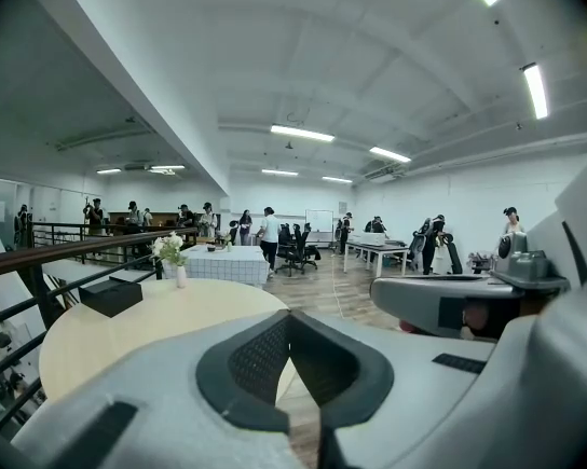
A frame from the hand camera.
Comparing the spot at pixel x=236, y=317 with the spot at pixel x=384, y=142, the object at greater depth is the spot at pixel x=384, y=142.
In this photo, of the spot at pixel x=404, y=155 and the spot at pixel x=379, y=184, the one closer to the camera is the spot at pixel x=404, y=155.
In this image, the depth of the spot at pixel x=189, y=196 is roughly 4.96 m.
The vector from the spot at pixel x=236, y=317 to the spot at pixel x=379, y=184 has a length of 6.62 m.
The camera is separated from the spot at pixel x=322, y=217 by 5.98 m.
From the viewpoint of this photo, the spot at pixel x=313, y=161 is 5.41 m away.
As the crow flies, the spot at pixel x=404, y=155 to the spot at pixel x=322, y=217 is 3.36 m.
